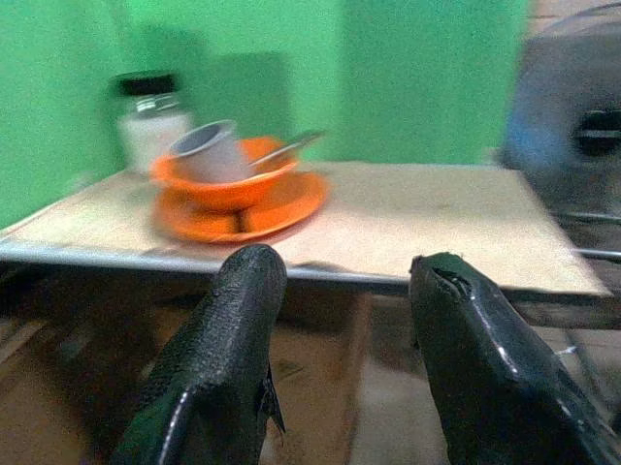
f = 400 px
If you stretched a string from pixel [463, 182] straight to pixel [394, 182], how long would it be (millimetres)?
97 millimetres
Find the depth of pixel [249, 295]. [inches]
2.9 inches
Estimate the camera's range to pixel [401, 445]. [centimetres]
87.5 centimetres
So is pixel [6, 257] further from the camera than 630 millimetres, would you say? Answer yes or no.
no
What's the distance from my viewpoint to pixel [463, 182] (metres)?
0.562 metres
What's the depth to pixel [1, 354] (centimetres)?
51.4 centimetres
